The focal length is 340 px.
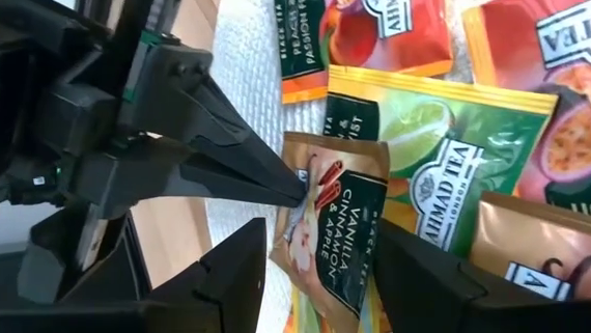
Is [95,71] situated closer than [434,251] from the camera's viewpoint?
No

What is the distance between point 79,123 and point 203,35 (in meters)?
0.129

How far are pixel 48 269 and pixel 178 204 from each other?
0.115m

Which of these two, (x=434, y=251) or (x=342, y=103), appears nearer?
(x=434, y=251)

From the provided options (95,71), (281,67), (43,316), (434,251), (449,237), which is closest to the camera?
(43,316)

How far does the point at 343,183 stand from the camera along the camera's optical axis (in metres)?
0.128

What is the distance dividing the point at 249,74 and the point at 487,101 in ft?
0.399

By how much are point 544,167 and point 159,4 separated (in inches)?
5.29

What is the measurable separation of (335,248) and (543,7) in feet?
0.313

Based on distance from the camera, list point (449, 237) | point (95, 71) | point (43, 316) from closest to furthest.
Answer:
point (43, 316), point (449, 237), point (95, 71)

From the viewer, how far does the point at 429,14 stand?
0.354ft

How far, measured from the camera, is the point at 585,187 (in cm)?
7.9

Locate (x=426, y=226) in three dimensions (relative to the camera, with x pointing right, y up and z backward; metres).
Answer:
(0.041, -0.019, -0.105)

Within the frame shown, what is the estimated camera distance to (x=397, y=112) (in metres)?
0.115

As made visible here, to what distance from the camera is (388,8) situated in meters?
0.118

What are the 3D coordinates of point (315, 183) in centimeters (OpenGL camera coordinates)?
(0.8, -0.7, -14.1)

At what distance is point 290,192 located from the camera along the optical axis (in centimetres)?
14.6

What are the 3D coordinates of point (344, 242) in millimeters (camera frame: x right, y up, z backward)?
(18, -28, -125)

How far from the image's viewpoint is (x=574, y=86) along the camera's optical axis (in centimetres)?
8.1

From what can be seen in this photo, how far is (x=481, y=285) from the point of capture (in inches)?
2.46

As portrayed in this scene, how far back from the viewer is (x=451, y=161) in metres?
0.101

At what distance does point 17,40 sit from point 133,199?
0.067m

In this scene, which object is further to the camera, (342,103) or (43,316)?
(342,103)
